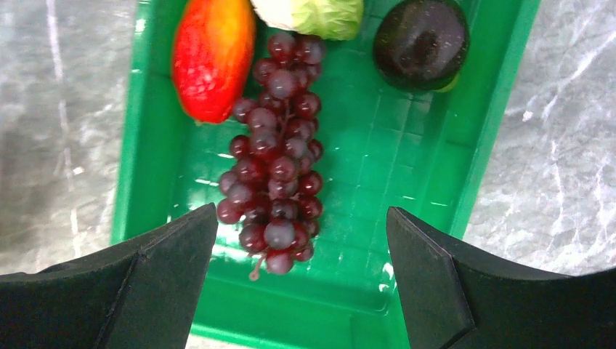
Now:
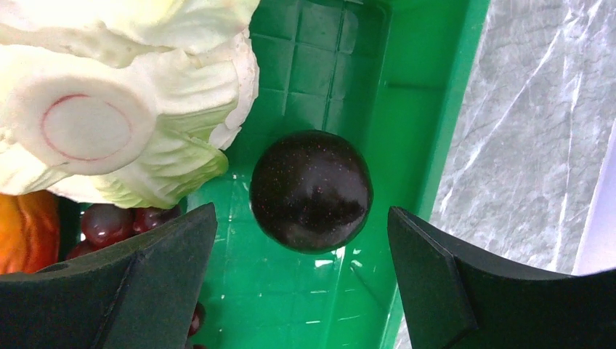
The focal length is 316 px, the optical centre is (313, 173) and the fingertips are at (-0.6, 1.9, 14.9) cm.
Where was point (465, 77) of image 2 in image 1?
out of view
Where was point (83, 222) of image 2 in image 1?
[269, 41]
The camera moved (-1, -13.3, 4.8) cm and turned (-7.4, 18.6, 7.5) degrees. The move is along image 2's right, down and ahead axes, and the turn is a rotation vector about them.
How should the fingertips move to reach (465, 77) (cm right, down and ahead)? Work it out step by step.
Match in image 1: out of view, so can't triangulate
Depth ≈ 14.7 cm
Right of the camera = (x - centre x) * depth / focal length = (465 - 313) * 14.7 / 316 = 7.1 cm
Down from the camera = (y - centre y) * depth / focal length = (77 - 173) * 14.7 / 316 = -4.5 cm
Offset = (right, down, depth) - fingertips = (7.1, -4.5, 14.7) - (-0.6, 1.9, 14.9) = (7.7, -6.4, -0.2) cm
Is that point where the fingertips would close? no
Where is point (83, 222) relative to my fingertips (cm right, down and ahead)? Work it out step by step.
Match in image 1: (269, 41)
Lens distortion: small
Corrected for the turn = (269, 41) rotated by (7.4, -18.6, -7.5) degrees = (123, -14)
Parallax in y = -14 - 222 = -236 px
Pixels from centre = -14 - 173 = -187 px
Depth = (focal length * move down - pixels from centre * move ahead) / parallax = (316 * (-13.3) - (-187) * 4.8) / (-236) = (-4202.8 - (-897.6)) / (-236) = -3305.2 / (-236) = 14.0 cm
Right of the camera = (x - centre x) * depth / focal length = (83 - 313) * 14.0 / 316 = -10.2 cm
Down from the camera = (y - centre y) * depth / focal length = (222 - 173) * 14.0 / 316 = 2.2 cm
Offset = (right, down, depth) - fingertips = (-10.2, 2.2, 14.0) - (-0.6, 1.9, 14.9) = (-9.6, 0.3, -0.9) cm
Is that point where the fingertips would close? no
